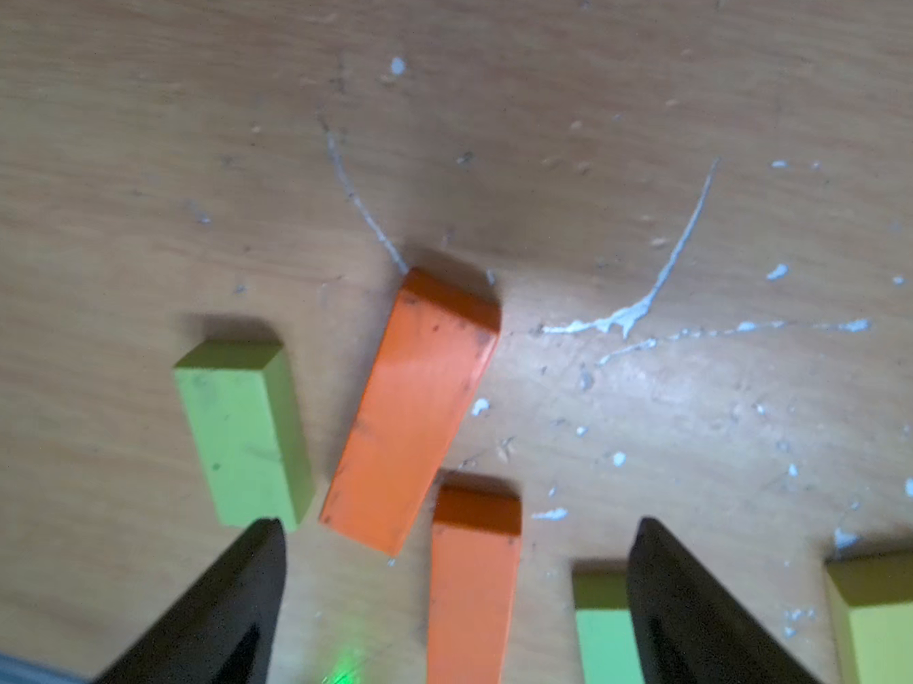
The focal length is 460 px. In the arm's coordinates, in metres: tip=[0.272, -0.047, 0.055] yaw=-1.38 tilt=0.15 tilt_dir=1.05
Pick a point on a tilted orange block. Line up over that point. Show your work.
Tilted orange block: pixel (415, 409)
Where the gripper would land: (459, 424)
Offset right in the image ≈ -0.013 m
Offset up in the image ≈ 0.003 m
Image right, in the arm's axes = (cos(yaw), sin(yaw)) = (cos(-1.38), sin(-1.38)) = (0.190, -0.982)
Image up, in the arm's axes = (-sin(yaw), cos(yaw)) = (0.982, 0.190)
Move = offset right × image right + offset up × image up = -0.013 × (0.190, -0.982) + 0.003 × (0.982, 0.190) = (0.000, 0.013) m
Target = tip + move = (0.272, -0.047) + (0.000, 0.013) = (0.272, -0.034) m
Length of the move = √(0.000² + 0.013²) = 0.013 m
Lined up to begin with (within 0.02 m)? 0.013 < 0.02, so yes
